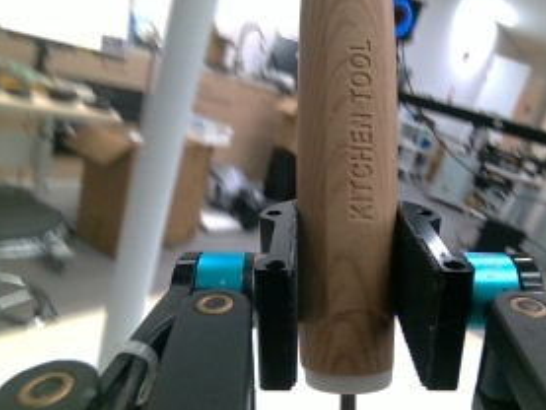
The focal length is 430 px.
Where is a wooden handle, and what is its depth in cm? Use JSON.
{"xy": [347, 133], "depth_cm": 8.5}
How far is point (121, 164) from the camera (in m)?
1.694
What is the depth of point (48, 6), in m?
1.556
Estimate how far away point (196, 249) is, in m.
2.116
